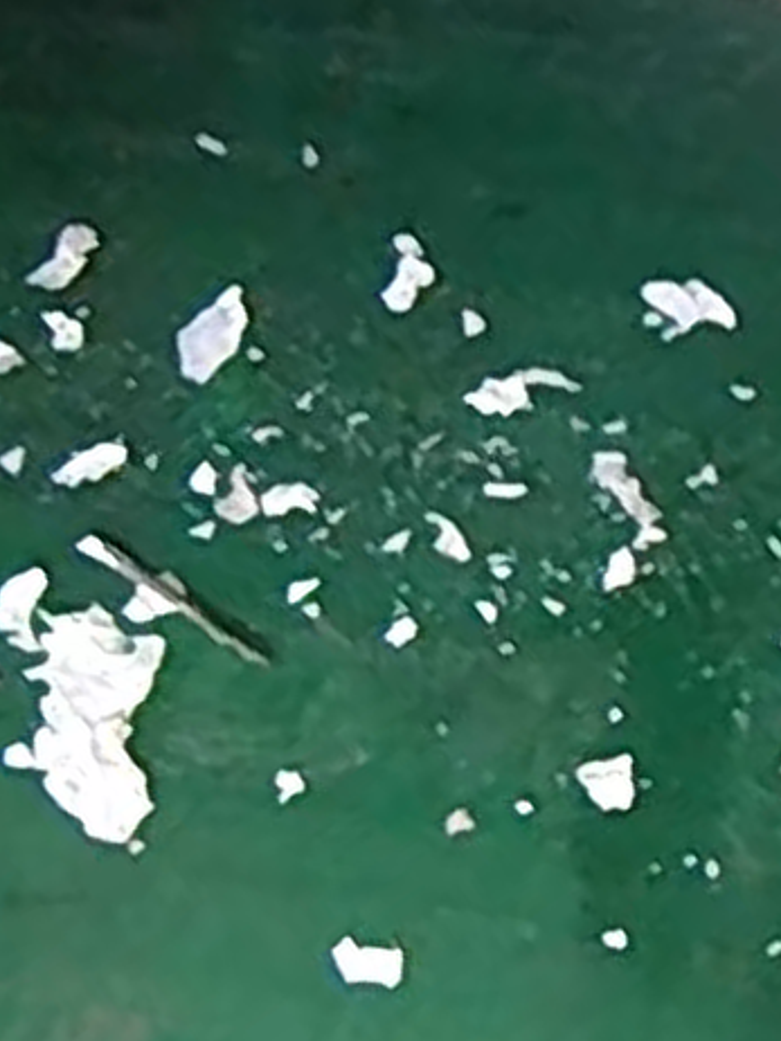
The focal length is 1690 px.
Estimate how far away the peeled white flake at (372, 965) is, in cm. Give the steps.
Endpoints: (330, 956), (404, 973)
Physical size ≈ 2.9 cm
Size in the image = √((404 - 330)² + (973 - 956)²) = 76 px
Depth = focal length · physical size / size in the image = 1690 · 2.9 / 76 = 64.5 cm
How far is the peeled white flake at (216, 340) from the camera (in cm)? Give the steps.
Endpoints: (179, 369), (247, 307)
Physical size ≈ 4.4 cm
Size in the image = √((247 - 179)² + (369 - 307)²) = 92 px
Depth = focal length · physical size / size in the image = 1690 · 4.4 / 92 = 80.8 cm
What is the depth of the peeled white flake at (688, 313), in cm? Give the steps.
Endpoints: (647, 314), (737, 314)
Physical size ≈ 4.4 cm
Size in the image = 737 - 647 = 90 px
Depth = focal length · physical size / size in the image = 1690 · 4.4 / 90 = 82.6 cm
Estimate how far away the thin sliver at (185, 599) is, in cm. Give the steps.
Endpoints: (81, 539), (270, 657)
Physical size ≈ 9.7 cm
Size in the image = √((270 - 81)² + (657 - 539)²) = 223 px
Depth = focal length · physical size / size in the image = 1690 · 9.7 / 223 = 73.5 cm
